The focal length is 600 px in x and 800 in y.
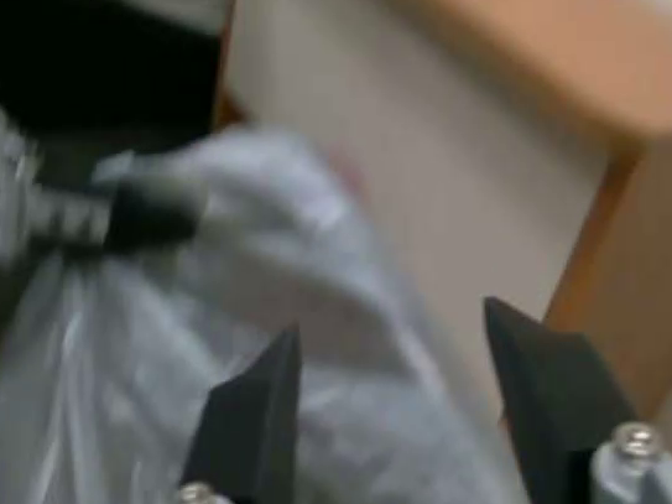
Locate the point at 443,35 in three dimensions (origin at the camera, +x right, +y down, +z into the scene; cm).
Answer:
(6.3, -9.3, 34.7)

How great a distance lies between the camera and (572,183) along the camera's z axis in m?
0.316

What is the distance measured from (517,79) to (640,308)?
0.561 feet

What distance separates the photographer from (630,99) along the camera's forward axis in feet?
1.001

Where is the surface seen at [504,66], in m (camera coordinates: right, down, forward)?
(0.089, -0.073, 0.317)

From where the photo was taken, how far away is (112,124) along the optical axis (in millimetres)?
611

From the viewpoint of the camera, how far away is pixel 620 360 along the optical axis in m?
0.427

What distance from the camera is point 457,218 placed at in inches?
14.98

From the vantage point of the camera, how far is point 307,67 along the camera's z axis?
47.9 centimetres

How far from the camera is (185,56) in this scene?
0.614 meters

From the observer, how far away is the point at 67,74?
56.2 centimetres

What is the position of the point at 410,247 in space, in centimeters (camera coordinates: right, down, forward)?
(5.2, -0.2, 41.7)

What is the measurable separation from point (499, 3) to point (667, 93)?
0.106 meters

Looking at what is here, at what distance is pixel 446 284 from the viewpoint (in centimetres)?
39.5

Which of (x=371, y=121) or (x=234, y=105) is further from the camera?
(x=234, y=105)

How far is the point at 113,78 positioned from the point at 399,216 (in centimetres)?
32.2

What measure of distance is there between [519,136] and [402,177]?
9.6cm

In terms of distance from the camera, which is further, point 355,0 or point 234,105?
point 234,105

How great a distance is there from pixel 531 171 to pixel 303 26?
0.714ft

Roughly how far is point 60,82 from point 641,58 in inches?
18.99
